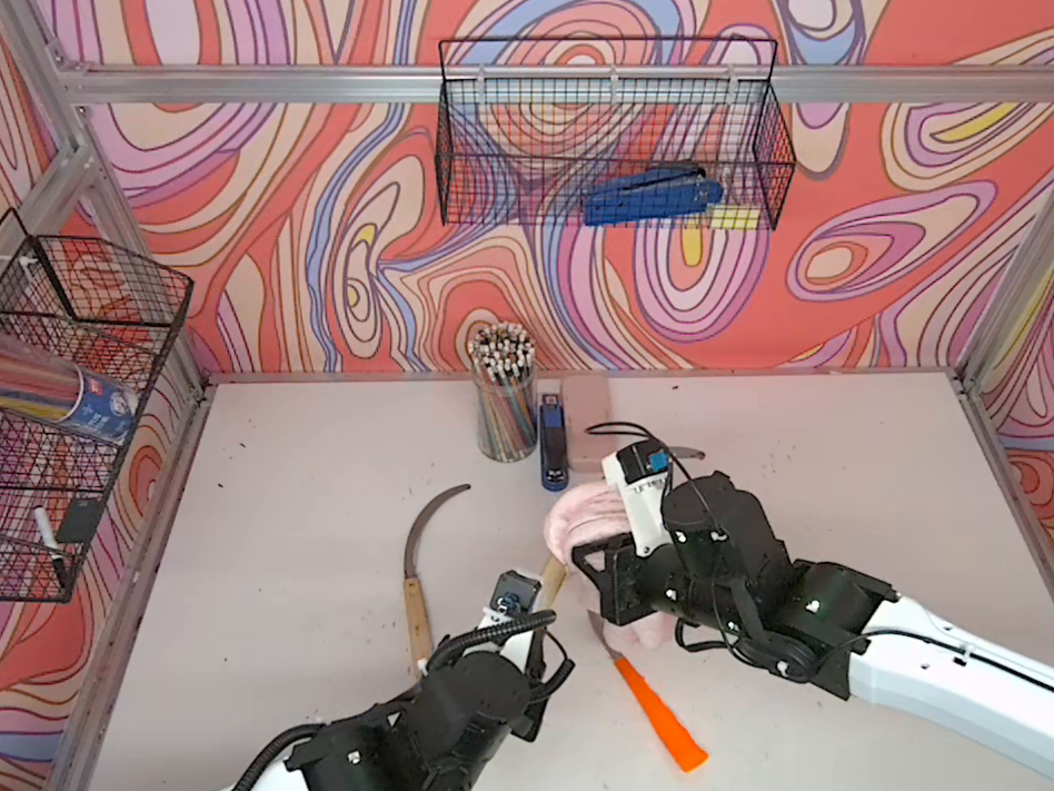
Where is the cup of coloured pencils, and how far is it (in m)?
(506, 411), 1.051 m
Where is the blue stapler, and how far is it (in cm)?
(553, 416), 114.0 cm
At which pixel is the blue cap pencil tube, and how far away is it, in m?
(71, 392), 0.742 m
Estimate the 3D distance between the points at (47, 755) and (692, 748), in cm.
71.1
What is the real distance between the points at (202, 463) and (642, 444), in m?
0.731
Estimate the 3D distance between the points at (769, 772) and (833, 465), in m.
0.438
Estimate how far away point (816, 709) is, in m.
0.901
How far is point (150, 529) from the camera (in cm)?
111.3
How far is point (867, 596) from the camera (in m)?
0.560
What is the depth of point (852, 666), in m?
0.534
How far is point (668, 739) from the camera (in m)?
0.871
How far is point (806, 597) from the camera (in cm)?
56.9
